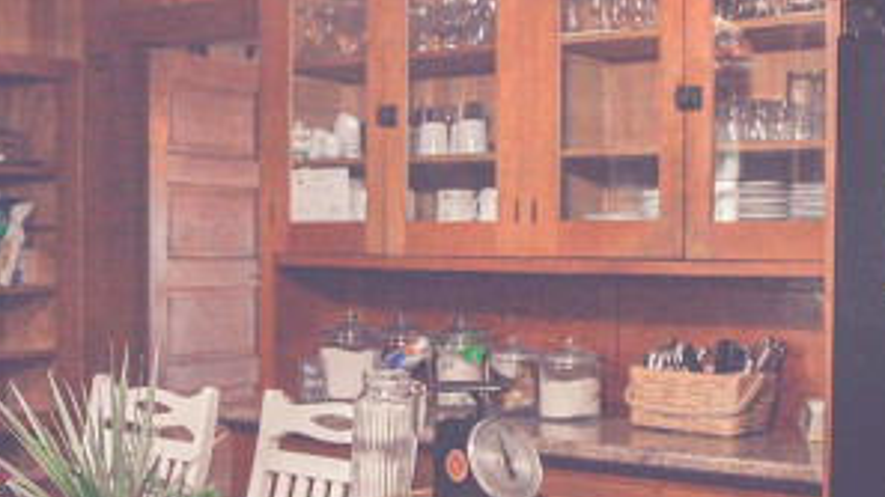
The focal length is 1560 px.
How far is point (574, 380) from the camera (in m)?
3.99
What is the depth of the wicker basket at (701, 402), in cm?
369.9
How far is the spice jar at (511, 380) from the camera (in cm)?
417.6
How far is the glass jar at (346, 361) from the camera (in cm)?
439.1
